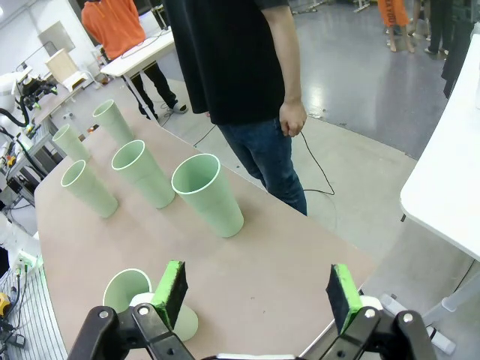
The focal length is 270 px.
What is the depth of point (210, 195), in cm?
42.7
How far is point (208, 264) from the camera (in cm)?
51.5
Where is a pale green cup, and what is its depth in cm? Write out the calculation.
Location: (196, 174)
Edges: (196, 210), (227, 181)
Size in the image = sqrt((227 - 196)**2 + (210 - 181)**2) = 42 px
Real size ~ 7.1 cm
Depth = focal length * real size / size in the image = 270 * 7.1 / 42 = 45.6 cm
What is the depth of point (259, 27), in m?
0.60
